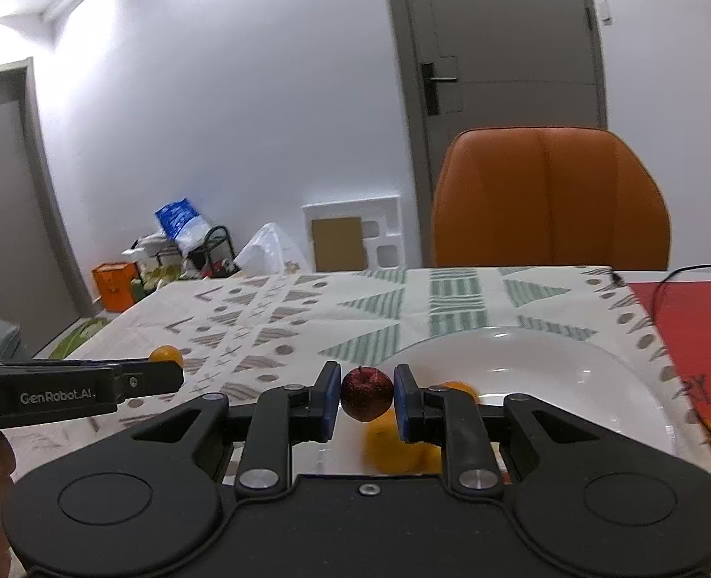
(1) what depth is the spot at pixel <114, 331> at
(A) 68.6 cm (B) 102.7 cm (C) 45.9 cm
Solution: C
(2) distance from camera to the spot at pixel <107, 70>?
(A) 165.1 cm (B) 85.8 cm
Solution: A
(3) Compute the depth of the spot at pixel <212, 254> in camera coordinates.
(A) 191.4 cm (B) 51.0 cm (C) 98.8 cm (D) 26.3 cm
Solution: A
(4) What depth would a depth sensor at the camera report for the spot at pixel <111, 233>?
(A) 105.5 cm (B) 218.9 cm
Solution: B
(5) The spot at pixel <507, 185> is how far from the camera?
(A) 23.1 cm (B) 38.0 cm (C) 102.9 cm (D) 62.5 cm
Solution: D
